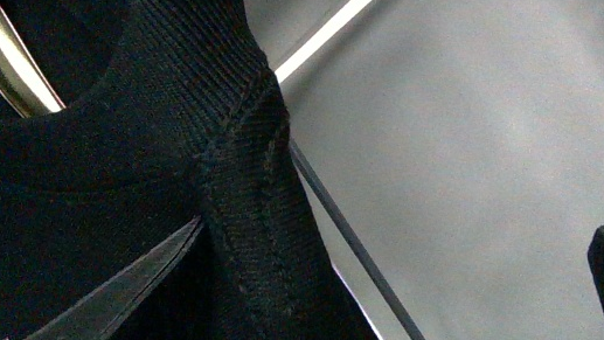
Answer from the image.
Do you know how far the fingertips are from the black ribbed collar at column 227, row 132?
0.045 m
